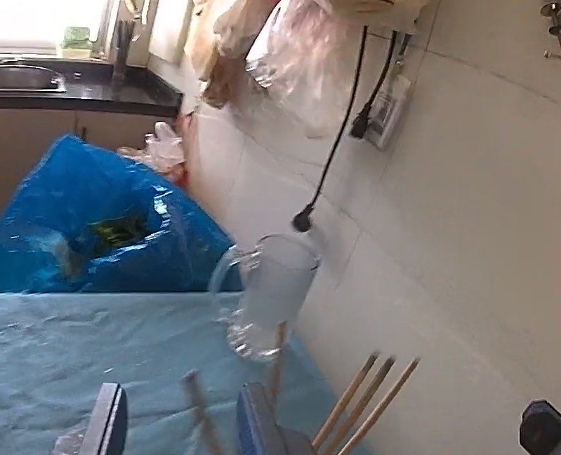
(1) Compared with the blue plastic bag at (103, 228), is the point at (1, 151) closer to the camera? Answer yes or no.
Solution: no
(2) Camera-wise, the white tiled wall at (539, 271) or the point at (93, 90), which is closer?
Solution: The closer one is the white tiled wall at (539, 271).
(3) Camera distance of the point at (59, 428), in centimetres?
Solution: 35.3 centimetres from the camera.
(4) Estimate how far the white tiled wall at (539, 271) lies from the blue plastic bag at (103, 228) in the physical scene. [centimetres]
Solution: Best guess: 75.6 centimetres.
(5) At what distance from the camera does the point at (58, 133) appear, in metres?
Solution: 1.258 metres.
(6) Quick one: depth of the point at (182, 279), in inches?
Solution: Roughly 27.8 inches from the viewpoint.
